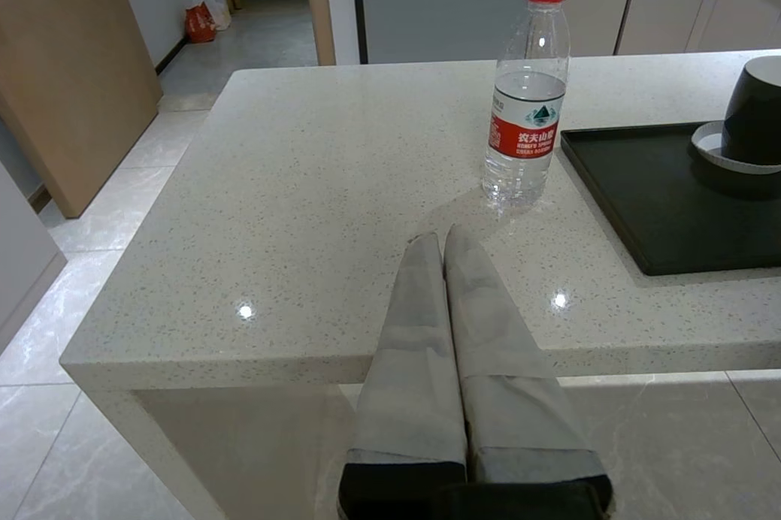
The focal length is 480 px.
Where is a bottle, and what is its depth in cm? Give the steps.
Pixel: (534, 60)
Endpoints: (494, 96), (560, 104)
Size in the image = √((560 − 494)² + (104 − 96)²) = 66 px
Actual size ≈ 5.8 cm
Depth = focal length × actual size / size in the image = 480 × 5.8 / 66 = 42.2 cm
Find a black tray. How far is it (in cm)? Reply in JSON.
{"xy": [691, 223], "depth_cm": 45.9}
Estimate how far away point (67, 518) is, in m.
1.18
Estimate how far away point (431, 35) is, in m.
1.82
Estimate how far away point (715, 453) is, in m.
1.18
